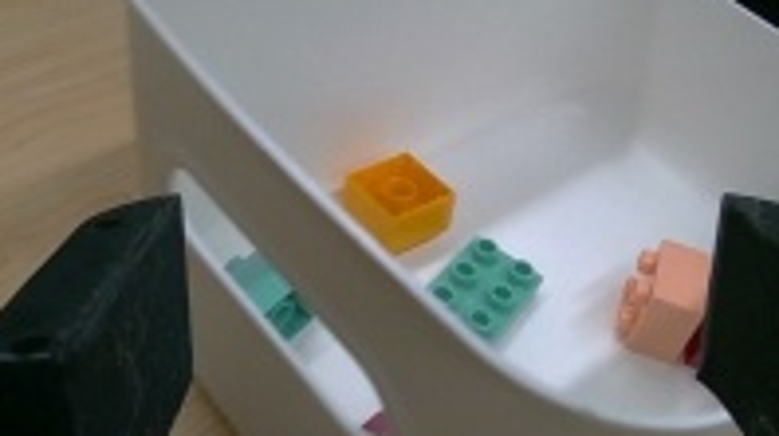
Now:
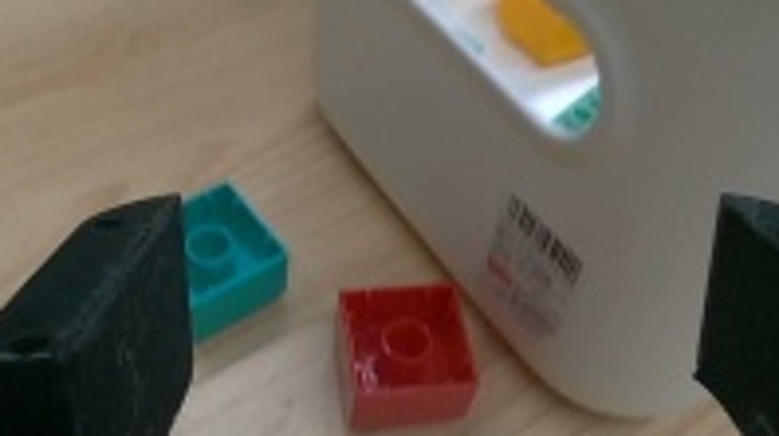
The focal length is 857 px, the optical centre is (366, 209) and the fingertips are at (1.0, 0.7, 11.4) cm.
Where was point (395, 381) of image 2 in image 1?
out of view
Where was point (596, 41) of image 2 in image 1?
[374, 376]
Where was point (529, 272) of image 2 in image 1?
out of view
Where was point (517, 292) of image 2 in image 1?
out of view
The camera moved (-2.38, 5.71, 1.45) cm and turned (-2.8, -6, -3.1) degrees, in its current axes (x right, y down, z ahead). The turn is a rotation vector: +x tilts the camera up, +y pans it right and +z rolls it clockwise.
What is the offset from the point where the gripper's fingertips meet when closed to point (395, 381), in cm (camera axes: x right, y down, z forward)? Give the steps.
Match in image 1: out of view, so can't triangulate
Estimated depth ≈ 22.1 cm
Right of the camera = (x − centre x) × depth ÷ focal length = (395 − 366) × 22.1 ÷ 857 = 0.7 cm
Down from the camera = (y − centre y) × depth ÷ focal length = (381 − 209) × 22.1 ÷ 857 = 4.4 cm
From the fingertips = (right, down, depth) − fingertips = (0.7, 4.4, 22.1) − (1.0, 0.7, 11.4) = (-0.3, 3.7, 10.7) cm
Between the fingers? no
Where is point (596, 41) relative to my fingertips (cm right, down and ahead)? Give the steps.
Match in image 1: (374, 376)
Lens distortion: small
Without the rotation = (374, 376) rotated by (2.8, 6, 3.1) degrees = (456, 336)
Disparity in y = 336 − 41 = 295 px
Pixels from centre = 336 − 209 = 127 px
Depth = (focal length × move down − pixels from centre × move ahead) ÷ disparity = (857 × 5.71 − 127 × 1.45) ÷ 295 = (4893.47 − 184.15) ÷ 295 = 4709.32 ÷ 295 = 16.0 cm
Right of the camera = (x − centre x) × depth ÷ focal length = (596 − 366) × 16.0 ÷ 857 = 4.3 cm
Down from the camera = (y − centre y) × depth ÷ focal length = (41 − 209) × 16.0 ÷ 857 = -3.1 cm
From the fingertips = (right, down, depth) − fingertips = (4.3, -3.1, 16.0) − (1.0, 0.7, 11.4) = (3.3, -3.8, 4.6) cm
Between the fingers? no
